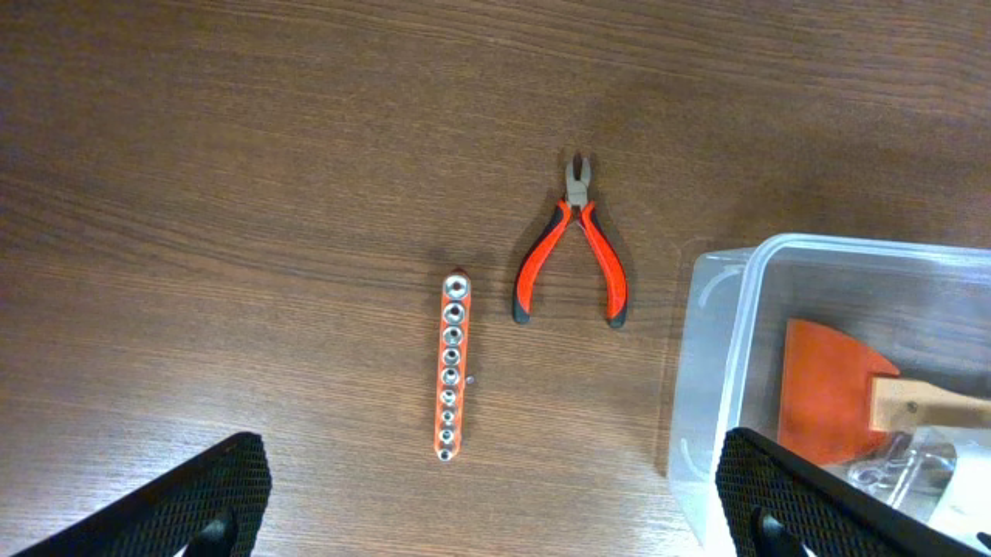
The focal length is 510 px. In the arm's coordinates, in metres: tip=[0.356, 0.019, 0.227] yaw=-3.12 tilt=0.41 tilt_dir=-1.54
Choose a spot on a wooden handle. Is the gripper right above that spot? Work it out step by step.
Wooden handle: pixel (909, 403)
Going straight down, the gripper lands at: (496, 314)
Offset right in the picture: about 0.265 m
Offset up in the picture: about -0.052 m
Picture right, in the arm's axes = (cos(yaw), sin(yaw)) = (cos(-3.12), sin(-3.12)) = (-1.000, -0.022)
Picture up, in the arm's axes = (-sin(yaw), cos(yaw)) = (0.022, -1.000)
Move = offset right * picture right + offset up * picture up = 0.265 * (-1.000, -0.022) + (-0.052) * (0.022, -1.000) = (-0.266, 0.046) m
Goal = tip + move = (0.356, 0.019) + (-0.266, 0.046) = (0.090, 0.065) m
Distance to move = sqrt((-0.266)^2 + 0.046^2) = 0.270 m
Lined up (within 0.02 m)? 0.270 >= 0.02, so no
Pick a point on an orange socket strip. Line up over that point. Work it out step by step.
Orange socket strip: pixel (456, 296)
Going straight down, the gripper lands at: (496, 314)
Offset right in the picture: about -0.025 m
Offset up in the picture: about 0.014 m
Picture right, in the arm's axes = (cos(yaw), sin(yaw)) = (cos(-3.12), sin(-3.12)) = (-1.000, -0.022)
Picture up, in the arm's axes = (-sin(yaw), cos(yaw)) = (0.022, -1.000)
Move = offset right * picture right + offset up * picture up = -0.025 * (-1.000, -0.022) + 0.014 * (0.022, -1.000) = (0.025, -0.013) m
Goal = tip + move = (0.356, 0.019) + (0.025, -0.013) = (0.381, 0.006) m
Distance to move = sqrt(0.025^2 + (-0.013)^2) = 0.028 m
Already lined up (within 0.02 m)? 0.028 >= 0.02, so no
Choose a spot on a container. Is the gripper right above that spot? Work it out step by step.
Container: pixel (900, 293)
Going straight down, the gripper lands at: (496, 314)
Offset right in the picture: about 0.270 m
Offset up in the picture: about 0.017 m
Picture right, in the arm's axes = (cos(yaw), sin(yaw)) = (cos(-3.12), sin(-3.12)) = (-1.000, -0.022)
Picture up, in the arm's axes = (-sin(yaw), cos(yaw)) = (0.022, -1.000)
Move = offset right * picture right + offset up * picture up = 0.270 * (-1.000, -0.022) + 0.017 * (0.022, -1.000) = (-0.270, -0.023) m
Goal = tip + move = (0.356, 0.019) + (-0.270, -0.023) = (0.086, -0.004) m
Distance to move = sqrt((-0.270)^2 + (-0.023)^2) = 0.271 m
Lined up (within 0.02 m)? 0.271 >= 0.02, so no
